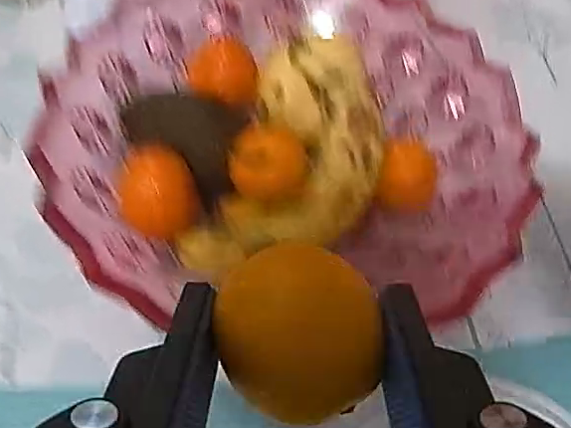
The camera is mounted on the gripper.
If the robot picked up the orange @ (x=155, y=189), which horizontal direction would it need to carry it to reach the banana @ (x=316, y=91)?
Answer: right
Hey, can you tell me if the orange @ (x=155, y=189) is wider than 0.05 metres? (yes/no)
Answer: no
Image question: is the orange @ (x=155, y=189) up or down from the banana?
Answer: down
